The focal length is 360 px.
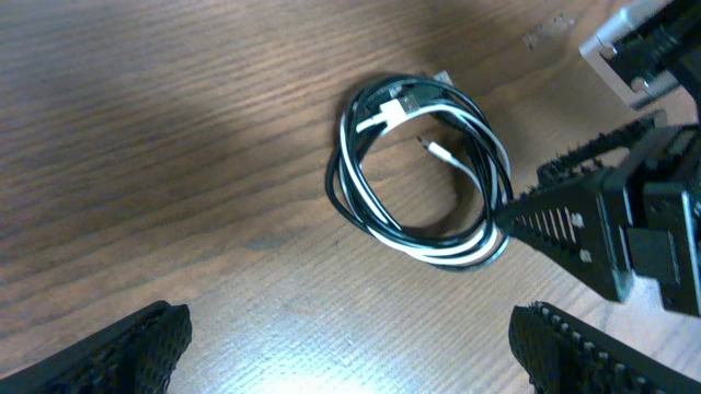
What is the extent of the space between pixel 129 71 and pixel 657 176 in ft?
0.906

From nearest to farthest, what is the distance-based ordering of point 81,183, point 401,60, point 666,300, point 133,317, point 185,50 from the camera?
point 133,317 → point 666,300 → point 81,183 → point 185,50 → point 401,60

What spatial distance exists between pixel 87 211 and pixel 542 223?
0.247 metres

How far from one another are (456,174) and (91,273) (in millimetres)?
237

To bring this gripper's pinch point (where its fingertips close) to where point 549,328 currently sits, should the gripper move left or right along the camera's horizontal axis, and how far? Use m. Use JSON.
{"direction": "right", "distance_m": 0.047}

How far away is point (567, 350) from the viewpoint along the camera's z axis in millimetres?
77

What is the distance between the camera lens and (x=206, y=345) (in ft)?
0.623

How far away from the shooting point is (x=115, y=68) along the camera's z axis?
206mm

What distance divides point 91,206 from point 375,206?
15.8cm

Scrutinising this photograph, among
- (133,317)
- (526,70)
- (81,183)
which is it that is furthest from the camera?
(526,70)

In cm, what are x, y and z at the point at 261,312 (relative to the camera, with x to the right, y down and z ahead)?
(-5.3, 6.6, 20.3)

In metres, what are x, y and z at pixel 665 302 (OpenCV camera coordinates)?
(0.136, 0.046, 0.153)

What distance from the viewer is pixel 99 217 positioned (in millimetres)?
186

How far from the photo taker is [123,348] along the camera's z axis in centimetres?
7.3

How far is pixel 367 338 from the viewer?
22.0 cm

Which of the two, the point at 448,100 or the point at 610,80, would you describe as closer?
the point at 610,80

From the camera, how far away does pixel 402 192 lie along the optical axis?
25.2cm

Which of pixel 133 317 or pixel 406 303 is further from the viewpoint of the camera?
pixel 406 303

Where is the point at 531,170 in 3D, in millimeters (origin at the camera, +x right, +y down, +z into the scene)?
(150, -23, 298)

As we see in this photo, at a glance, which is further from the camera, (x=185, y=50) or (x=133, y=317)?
(x=185, y=50)

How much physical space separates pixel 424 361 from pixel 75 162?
0.771ft

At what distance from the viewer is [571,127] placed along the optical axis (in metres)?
0.327

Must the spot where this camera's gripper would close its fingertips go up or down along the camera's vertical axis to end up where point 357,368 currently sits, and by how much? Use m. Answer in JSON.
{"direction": "down", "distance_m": 0.070}

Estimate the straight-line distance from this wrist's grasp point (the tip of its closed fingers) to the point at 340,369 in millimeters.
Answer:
134

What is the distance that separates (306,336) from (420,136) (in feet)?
0.528

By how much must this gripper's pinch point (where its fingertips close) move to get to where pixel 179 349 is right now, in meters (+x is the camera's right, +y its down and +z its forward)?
(-0.047, 0.008, 0.001)

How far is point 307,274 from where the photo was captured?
0.217 metres
